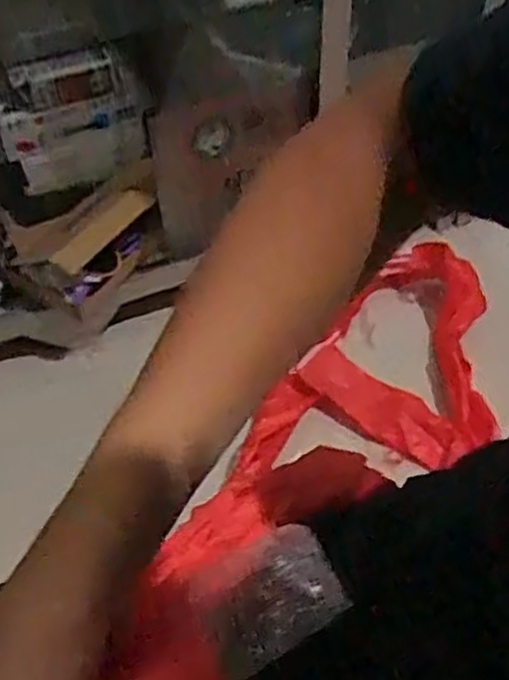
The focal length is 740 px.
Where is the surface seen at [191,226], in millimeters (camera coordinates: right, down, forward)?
(-118, -206, 1432)

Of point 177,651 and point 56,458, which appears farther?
point 56,458

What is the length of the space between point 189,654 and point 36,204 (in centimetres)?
141.6

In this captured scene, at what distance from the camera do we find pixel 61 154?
1.471 metres

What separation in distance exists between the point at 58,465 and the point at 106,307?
38.0 centimetres

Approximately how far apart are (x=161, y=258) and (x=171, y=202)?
0.128 metres

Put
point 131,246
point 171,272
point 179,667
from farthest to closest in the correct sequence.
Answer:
point 171,272
point 131,246
point 179,667

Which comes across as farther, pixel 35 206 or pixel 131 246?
pixel 35 206

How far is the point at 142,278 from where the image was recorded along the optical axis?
1.392m

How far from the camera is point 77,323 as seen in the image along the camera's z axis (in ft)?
4.508

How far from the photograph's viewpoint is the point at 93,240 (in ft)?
3.960

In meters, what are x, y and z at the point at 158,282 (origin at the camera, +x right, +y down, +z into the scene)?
(-0.181, -0.105, 1.436)

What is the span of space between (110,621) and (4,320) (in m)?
1.137

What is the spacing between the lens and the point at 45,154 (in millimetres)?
1437

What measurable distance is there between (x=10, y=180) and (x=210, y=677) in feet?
4.417

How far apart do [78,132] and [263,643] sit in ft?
4.377

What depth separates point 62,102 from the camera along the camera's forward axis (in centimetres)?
129.8

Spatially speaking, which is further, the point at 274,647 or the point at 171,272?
the point at 171,272

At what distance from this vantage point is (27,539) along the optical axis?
1523 millimetres

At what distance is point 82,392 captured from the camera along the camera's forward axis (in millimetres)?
1504

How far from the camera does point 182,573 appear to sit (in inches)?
10.94

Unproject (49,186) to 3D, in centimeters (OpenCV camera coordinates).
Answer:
(-40.5, -29.7, 154.8)

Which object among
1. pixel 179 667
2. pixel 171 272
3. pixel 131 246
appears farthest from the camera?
pixel 171 272
